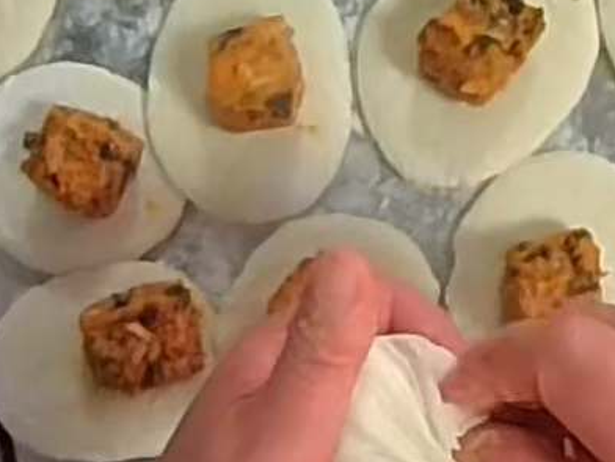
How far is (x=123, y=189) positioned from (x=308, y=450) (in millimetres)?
202

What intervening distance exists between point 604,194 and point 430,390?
0.588 ft

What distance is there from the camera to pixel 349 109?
43.2 centimetres

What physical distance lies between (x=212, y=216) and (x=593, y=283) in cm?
15.7

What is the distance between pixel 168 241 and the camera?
0.449 meters

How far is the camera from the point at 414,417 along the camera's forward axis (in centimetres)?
25.8

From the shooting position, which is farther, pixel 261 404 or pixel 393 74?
pixel 393 74

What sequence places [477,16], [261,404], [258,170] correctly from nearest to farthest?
[261,404] < [477,16] < [258,170]

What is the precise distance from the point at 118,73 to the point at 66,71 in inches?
0.85

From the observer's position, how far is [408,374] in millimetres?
264

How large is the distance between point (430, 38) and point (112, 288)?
0.538 feet

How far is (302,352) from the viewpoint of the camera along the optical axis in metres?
0.250

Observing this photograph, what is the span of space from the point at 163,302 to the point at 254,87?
0.090 metres

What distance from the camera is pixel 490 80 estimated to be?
1.300ft

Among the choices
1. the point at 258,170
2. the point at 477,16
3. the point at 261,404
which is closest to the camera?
the point at 261,404

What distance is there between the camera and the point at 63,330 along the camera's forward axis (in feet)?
1.456

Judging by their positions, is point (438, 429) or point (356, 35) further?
point (356, 35)

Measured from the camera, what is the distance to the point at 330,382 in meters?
0.249

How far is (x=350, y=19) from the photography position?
1.439ft

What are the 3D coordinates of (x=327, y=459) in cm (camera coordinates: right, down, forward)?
(0.5, 5.5, 25.8)

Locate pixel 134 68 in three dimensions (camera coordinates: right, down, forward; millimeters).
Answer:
(-73, -69, 456)

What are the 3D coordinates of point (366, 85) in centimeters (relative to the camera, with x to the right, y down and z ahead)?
(2.4, -5.9, 43.2)

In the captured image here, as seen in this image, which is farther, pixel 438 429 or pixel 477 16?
pixel 477 16
